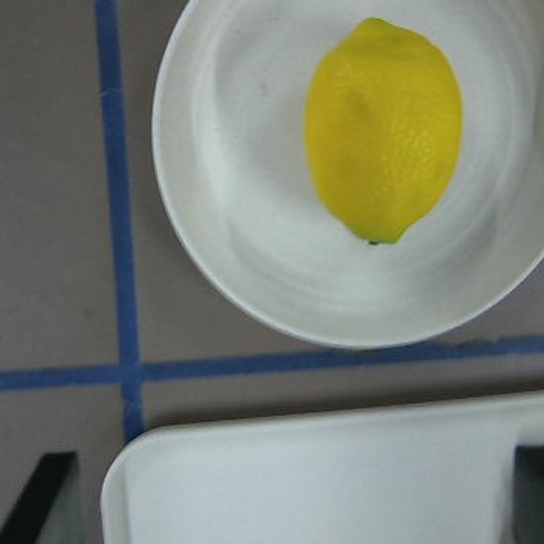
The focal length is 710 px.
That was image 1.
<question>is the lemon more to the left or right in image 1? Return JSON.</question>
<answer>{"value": "right"}</answer>
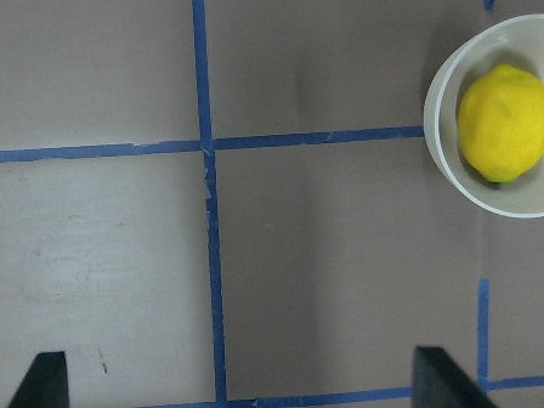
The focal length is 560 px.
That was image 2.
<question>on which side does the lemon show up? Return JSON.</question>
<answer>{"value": "right"}</answer>
